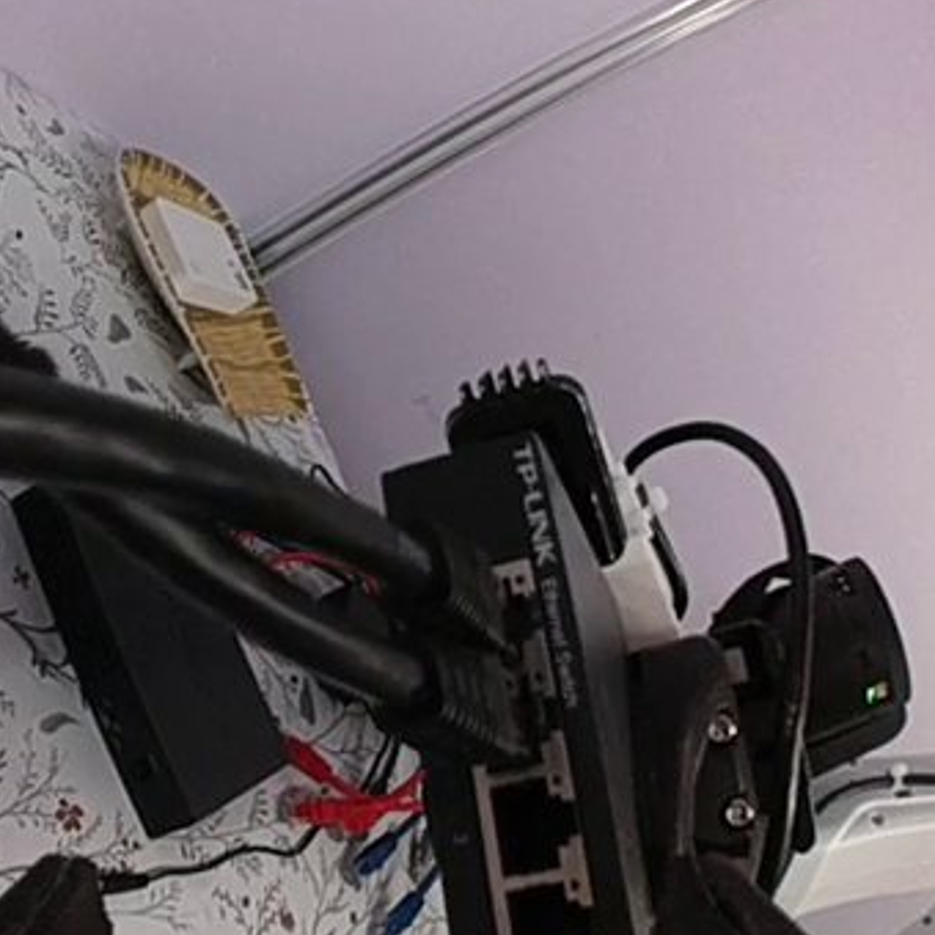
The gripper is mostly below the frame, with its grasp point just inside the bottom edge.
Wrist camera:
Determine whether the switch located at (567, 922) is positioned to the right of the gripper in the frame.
Yep
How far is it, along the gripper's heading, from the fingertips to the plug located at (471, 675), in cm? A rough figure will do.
2
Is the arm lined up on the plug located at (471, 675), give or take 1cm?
Nope
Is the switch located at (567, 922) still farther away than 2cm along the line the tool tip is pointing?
Nope
